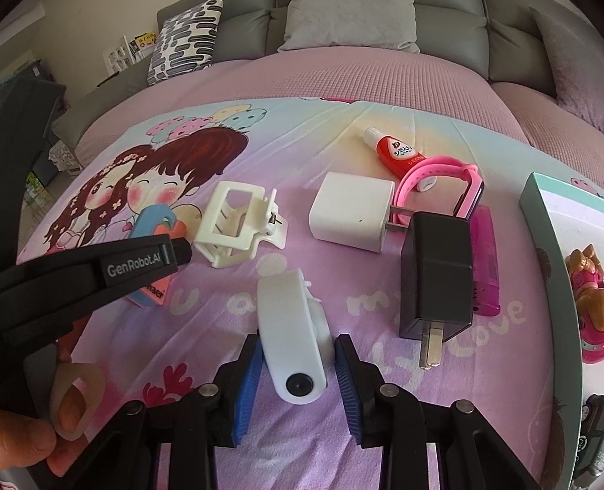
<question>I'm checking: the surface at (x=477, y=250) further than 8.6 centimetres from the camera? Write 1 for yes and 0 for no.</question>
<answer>1</answer>
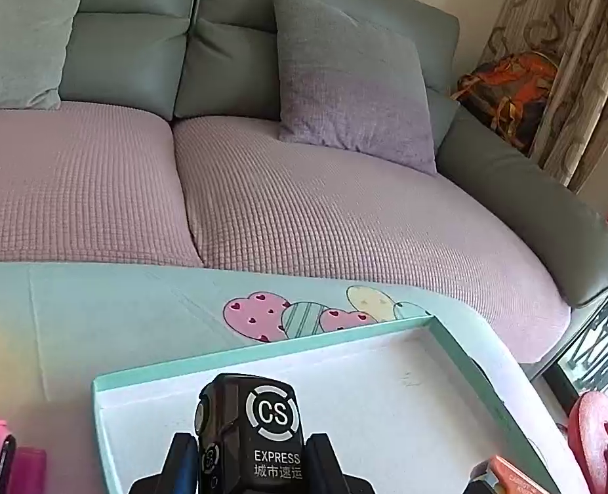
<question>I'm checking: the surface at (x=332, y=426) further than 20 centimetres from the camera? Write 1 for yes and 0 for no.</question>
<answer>1</answer>
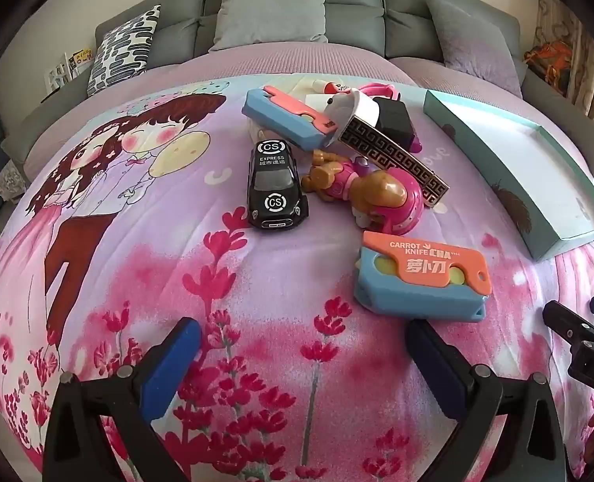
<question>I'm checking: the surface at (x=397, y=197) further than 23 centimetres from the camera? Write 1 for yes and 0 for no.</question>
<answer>0</answer>
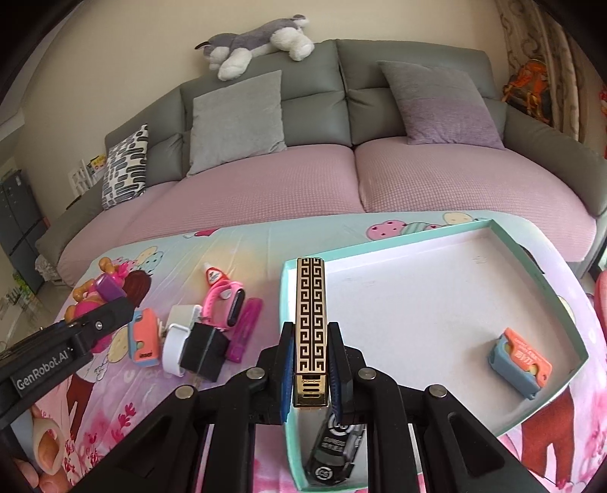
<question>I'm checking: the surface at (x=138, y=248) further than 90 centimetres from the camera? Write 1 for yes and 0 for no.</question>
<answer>0</answer>
